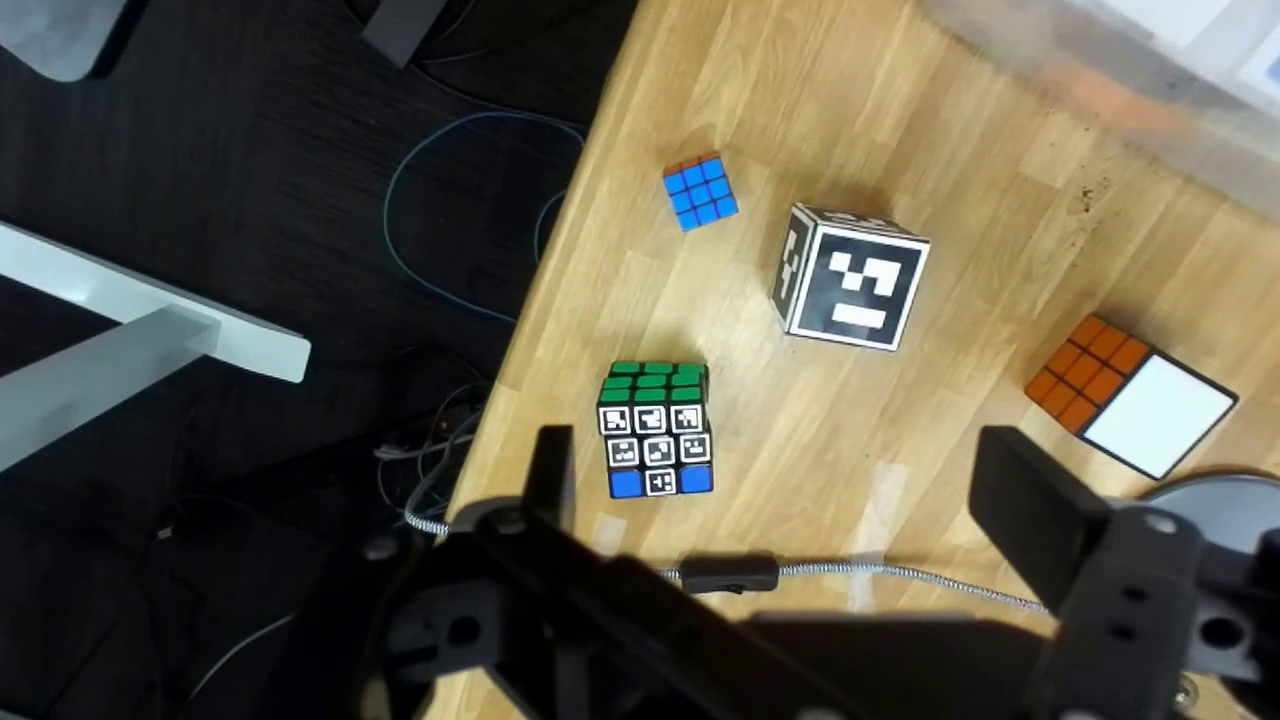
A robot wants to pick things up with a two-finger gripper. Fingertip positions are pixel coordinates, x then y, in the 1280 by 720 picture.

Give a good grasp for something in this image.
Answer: [[666, 563], [789, 568]]

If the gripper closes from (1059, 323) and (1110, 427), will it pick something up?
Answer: No

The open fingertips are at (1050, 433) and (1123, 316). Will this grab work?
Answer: Yes

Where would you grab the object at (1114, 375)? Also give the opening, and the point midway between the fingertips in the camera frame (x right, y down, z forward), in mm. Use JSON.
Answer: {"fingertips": [[1065, 456], [1181, 327]], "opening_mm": 87, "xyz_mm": [257, 17, 392]}

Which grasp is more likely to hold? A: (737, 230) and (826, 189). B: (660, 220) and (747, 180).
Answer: B

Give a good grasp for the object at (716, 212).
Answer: [[652, 205], [745, 170]]

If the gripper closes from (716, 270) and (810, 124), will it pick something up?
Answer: No

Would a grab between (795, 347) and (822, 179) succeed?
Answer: Yes

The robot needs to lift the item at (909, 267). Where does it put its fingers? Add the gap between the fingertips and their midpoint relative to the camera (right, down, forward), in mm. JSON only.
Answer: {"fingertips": [[775, 332], [919, 219]], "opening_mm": 88, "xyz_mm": [104, -43, 369]}

